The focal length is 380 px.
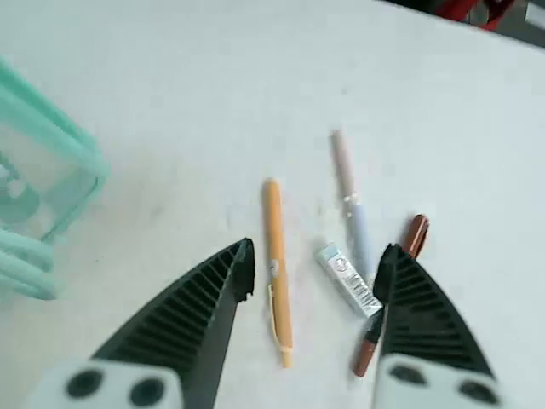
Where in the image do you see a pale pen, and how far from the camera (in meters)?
(349,200), 0.335 meters

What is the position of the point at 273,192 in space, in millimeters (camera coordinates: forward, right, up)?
(323, -6, 11)

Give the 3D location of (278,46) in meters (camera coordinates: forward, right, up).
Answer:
(0.379, -0.002, 0.156)

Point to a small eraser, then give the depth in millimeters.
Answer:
(347, 281), 298 millimeters

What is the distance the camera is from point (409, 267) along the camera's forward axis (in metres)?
0.115

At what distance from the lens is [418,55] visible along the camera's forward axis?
40.6 centimetres

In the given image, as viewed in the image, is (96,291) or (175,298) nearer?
(175,298)

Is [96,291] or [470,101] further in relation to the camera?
[470,101]

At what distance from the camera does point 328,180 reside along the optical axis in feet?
1.114

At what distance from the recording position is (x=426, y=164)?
14.17 inches

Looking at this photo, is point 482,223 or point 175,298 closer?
point 175,298

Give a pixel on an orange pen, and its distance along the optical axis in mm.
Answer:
(277,264), 301 mm

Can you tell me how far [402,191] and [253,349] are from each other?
0.187 meters

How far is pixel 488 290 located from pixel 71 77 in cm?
40.1

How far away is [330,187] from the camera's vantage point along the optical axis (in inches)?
13.29

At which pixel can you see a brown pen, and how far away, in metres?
[415,236], 0.329 metres

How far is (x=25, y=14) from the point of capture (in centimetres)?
34.5

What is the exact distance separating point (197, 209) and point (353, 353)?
6.58 inches

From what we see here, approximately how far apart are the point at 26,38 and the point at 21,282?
0.215 meters

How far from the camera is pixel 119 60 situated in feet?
1.131

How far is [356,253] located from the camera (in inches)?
12.64
